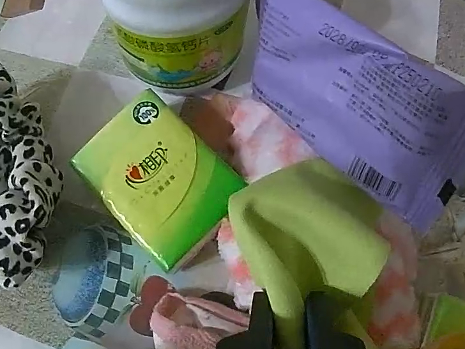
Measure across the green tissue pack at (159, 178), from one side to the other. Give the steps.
True size ≈ 4.7 cm
Opposite edges: (117, 219), (201, 138)
Apparent size = √((201 − 117)² + (219 − 138)²) = 117 px
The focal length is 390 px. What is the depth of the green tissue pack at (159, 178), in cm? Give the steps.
Distance from the camera = focal length × true size ÷ apparent size = 390 × 4.7 ÷ 117 = 15.7 cm
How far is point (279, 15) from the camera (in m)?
0.122
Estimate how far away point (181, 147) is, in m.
0.151
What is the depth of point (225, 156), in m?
0.179
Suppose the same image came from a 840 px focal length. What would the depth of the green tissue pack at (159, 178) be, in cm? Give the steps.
Distance from the camera = focal length × true size ÷ apparent size = 840 × 4.7 ÷ 117 = 33.7 cm
